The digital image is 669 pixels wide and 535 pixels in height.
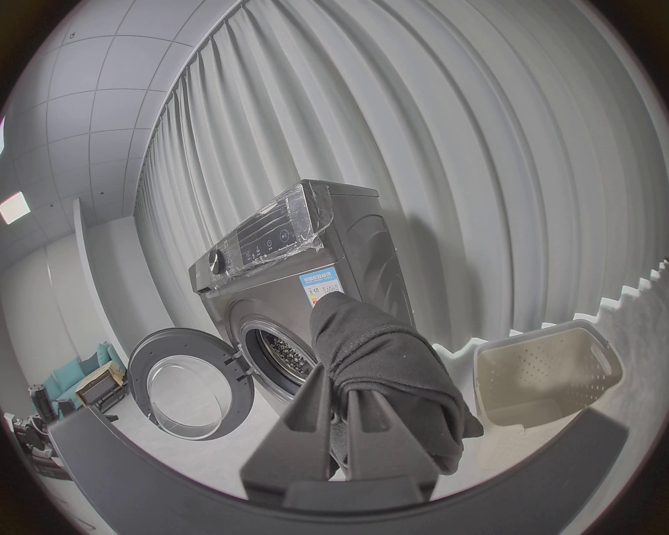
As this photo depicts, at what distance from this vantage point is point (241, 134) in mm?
878

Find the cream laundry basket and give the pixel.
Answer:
[551, 369]

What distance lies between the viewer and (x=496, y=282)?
62.0cm

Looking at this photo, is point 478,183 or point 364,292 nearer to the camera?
point 364,292

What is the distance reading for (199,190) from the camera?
1141 millimetres

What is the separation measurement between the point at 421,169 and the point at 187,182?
1.765m

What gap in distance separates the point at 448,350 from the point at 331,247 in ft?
3.109

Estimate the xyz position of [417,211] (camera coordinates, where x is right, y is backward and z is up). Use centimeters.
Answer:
(33.4, -68.2, 22.5)

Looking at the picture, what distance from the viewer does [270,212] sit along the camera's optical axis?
27.8 centimetres

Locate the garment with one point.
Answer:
(384,359)

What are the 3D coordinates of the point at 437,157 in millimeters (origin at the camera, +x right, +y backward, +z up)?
(415, -609, 444)

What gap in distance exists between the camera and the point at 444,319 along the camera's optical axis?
0.771 meters

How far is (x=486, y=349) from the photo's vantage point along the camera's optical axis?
0.389 metres

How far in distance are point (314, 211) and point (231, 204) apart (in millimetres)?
1061

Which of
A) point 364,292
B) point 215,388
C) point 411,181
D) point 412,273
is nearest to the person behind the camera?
point 364,292

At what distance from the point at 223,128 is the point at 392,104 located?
1.100 metres

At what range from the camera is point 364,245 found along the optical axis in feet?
1.168

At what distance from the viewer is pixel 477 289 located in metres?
0.701

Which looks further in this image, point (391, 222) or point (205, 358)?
point (391, 222)
